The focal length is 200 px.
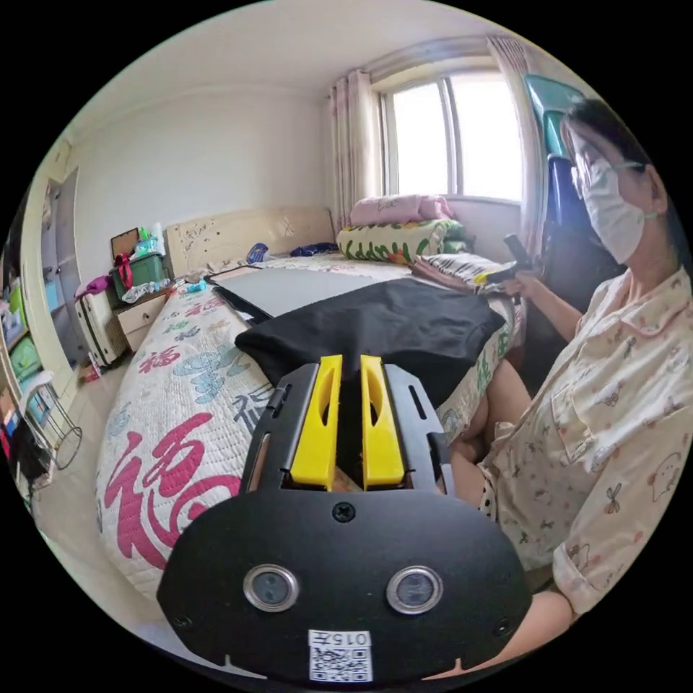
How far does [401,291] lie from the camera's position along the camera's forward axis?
0.761 metres

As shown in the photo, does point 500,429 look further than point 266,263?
No

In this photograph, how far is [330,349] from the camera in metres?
0.430

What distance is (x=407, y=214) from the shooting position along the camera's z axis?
5.228ft

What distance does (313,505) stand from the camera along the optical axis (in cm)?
4.8

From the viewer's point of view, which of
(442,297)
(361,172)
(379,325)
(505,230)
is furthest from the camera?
(361,172)

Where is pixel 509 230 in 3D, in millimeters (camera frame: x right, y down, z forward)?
(1567, -1189, 1402)

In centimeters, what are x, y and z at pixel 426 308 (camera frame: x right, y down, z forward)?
(24.7, -13.9, 62.3)

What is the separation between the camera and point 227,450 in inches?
10.09

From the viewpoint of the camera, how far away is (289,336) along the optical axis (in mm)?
486

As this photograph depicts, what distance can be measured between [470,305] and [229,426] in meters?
0.783

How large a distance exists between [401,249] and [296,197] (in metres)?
2.476

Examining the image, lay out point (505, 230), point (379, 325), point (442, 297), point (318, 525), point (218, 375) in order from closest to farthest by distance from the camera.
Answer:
point (318, 525), point (218, 375), point (379, 325), point (442, 297), point (505, 230)

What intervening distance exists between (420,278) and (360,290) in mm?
630

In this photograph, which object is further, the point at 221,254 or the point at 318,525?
the point at 221,254

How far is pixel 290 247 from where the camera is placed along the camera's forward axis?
10.041 feet

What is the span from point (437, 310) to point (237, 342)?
0.609 metres

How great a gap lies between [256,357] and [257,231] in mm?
3119

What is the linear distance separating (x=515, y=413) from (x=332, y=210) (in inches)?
152.77

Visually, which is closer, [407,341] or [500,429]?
[407,341]

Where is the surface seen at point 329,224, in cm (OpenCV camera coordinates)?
(-38.8, -235.8, 331.3)

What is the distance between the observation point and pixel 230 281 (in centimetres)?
148.9

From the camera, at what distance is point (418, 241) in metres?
1.481
